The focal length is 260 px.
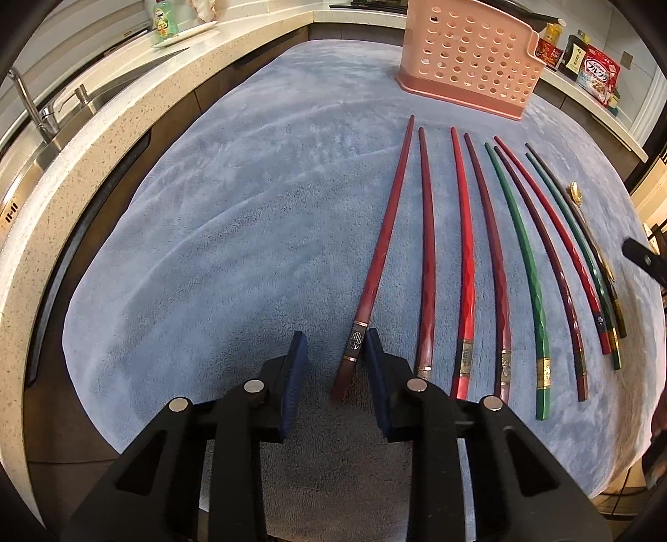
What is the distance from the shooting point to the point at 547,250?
149 mm

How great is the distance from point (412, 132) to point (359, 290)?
0.16m

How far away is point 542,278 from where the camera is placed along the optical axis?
0.14m

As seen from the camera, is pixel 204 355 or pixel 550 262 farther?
pixel 550 262

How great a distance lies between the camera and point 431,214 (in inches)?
6.18

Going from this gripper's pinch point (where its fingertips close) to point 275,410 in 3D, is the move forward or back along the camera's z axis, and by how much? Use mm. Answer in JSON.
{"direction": "back", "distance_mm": 62}

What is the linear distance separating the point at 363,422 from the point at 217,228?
0.456 feet

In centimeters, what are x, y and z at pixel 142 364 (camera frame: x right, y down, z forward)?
(-11.3, 5.5, 11.3)

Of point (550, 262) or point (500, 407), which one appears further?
point (550, 262)

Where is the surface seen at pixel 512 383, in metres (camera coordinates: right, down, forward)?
(0.102, 0.065, 0.111)

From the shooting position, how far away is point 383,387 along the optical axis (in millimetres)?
80

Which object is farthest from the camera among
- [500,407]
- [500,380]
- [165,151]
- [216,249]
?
[165,151]

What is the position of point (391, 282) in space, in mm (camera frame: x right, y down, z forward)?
(31, 6, 137)

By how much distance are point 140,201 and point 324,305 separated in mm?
176

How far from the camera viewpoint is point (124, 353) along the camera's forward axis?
0.11 meters

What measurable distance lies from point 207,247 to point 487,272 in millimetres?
175

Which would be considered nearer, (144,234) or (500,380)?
(500,380)

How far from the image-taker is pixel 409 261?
5.63 inches

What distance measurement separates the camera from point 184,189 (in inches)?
6.58

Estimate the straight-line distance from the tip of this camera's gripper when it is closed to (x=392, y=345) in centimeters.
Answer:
3.1

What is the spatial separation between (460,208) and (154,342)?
8.48 inches

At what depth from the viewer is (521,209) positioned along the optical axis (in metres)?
0.17

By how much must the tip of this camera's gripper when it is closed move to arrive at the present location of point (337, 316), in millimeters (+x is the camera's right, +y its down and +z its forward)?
(2, -12, -1)

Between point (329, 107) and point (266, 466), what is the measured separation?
283 mm

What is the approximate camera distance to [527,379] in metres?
0.11

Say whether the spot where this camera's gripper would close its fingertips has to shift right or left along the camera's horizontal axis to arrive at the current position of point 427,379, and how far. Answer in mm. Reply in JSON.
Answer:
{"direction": "right", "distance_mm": 47}

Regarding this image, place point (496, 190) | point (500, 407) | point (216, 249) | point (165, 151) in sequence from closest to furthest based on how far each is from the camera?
point (500, 407) → point (216, 249) → point (496, 190) → point (165, 151)
